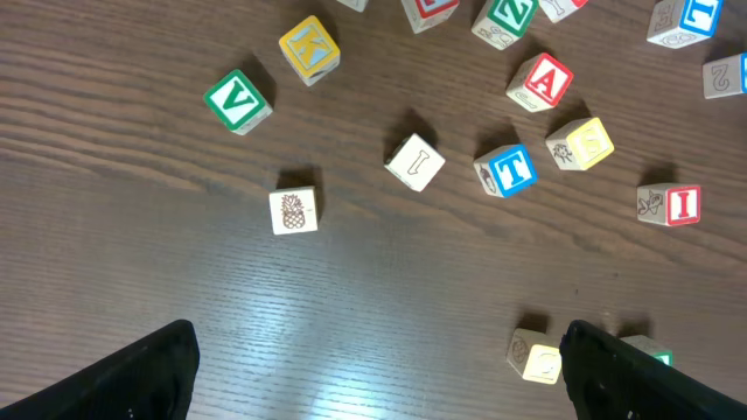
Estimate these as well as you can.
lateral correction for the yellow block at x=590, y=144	right
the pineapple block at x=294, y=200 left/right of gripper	left
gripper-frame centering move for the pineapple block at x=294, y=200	2.2 inches left and 1.4 inches down
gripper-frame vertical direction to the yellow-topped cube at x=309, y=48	up
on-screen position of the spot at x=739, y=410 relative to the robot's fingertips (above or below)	below
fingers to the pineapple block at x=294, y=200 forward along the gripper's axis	6.6 inches
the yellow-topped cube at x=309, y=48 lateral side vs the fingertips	left
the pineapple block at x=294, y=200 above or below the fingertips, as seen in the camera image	above
